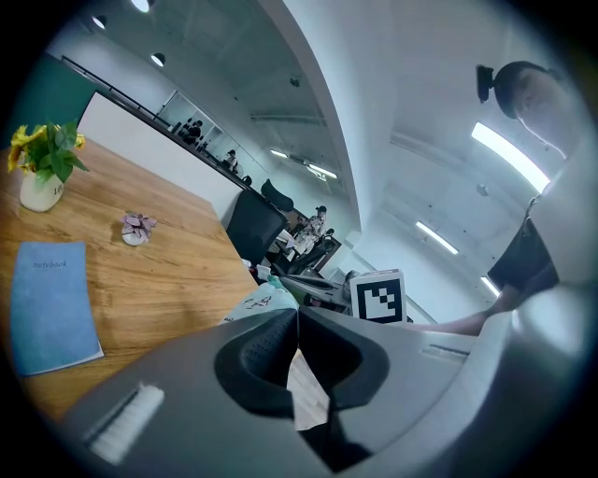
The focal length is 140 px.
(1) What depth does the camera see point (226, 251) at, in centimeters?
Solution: 56.1 cm
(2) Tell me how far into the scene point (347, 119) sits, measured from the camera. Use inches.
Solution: 51.3 in
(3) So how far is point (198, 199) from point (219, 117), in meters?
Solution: 5.700 m
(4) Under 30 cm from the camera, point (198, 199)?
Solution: No
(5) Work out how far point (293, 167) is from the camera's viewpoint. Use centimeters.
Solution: 536.3 cm
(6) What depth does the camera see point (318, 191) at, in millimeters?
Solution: 5177 mm
